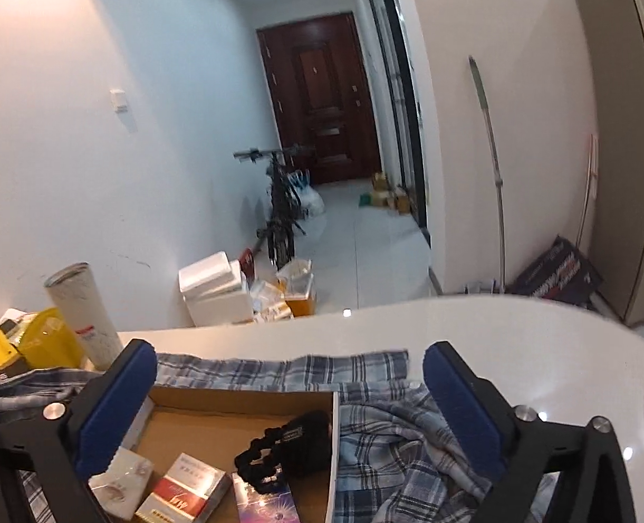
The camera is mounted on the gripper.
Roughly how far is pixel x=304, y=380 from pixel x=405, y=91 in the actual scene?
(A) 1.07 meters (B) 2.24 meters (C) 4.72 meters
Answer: B
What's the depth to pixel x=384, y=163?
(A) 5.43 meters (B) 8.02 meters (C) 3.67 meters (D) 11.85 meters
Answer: C
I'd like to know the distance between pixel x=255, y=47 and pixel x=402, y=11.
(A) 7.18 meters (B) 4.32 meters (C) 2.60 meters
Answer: C
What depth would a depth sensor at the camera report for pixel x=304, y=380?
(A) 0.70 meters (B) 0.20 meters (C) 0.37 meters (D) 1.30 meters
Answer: C
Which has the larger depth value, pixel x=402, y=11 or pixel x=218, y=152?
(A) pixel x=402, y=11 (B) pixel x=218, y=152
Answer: B
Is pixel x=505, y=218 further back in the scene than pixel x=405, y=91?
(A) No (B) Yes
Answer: A
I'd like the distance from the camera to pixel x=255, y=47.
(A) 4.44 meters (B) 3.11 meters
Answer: B
